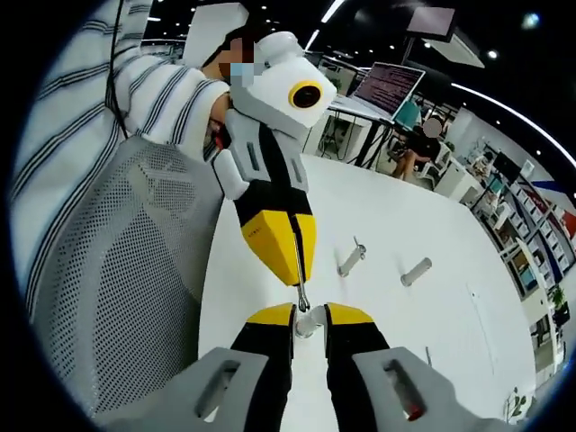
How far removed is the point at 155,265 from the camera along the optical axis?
166mm

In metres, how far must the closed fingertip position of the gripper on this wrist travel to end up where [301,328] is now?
0.087

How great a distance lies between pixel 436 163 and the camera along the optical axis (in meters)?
2.669

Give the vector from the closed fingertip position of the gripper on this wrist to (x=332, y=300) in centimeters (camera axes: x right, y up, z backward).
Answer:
(4.1, -4.7, -11.6)

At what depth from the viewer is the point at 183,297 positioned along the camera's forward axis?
198mm

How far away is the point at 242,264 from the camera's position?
246 millimetres

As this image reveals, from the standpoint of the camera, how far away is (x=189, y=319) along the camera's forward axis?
19.4 cm

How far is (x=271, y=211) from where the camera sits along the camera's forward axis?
0.365 feet

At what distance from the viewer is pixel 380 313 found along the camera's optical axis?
241 millimetres

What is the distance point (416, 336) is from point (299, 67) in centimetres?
36.4

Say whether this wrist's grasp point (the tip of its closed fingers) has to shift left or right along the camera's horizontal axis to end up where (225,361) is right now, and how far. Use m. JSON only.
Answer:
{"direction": "left", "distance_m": 0.029}

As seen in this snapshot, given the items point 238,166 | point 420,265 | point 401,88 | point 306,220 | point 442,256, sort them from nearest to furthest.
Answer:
point 238,166
point 306,220
point 420,265
point 442,256
point 401,88

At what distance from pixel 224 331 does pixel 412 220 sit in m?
0.495

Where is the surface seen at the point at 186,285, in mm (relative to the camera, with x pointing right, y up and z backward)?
(-150, -87, -211)

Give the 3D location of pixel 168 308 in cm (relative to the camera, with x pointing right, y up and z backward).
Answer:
(-15.3, -10.3, -16.8)

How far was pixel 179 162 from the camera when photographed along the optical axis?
21.9 centimetres

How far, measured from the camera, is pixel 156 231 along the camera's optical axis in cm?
17.6

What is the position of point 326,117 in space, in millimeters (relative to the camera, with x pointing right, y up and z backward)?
(254, 980, -1624)

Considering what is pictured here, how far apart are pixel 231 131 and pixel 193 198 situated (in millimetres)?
180

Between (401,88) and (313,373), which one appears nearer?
(313,373)

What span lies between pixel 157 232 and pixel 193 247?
2.86 inches

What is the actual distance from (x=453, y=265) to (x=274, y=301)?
0.461 metres

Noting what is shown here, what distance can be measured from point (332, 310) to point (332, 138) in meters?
2.502

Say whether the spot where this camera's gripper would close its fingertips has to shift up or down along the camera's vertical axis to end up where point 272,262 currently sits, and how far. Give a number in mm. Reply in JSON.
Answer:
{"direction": "up", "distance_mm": 37}

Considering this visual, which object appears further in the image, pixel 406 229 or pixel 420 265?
pixel 406 229

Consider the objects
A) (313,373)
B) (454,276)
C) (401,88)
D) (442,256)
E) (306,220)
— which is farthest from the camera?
(401,88)

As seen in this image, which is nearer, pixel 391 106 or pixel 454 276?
pixel 454 276
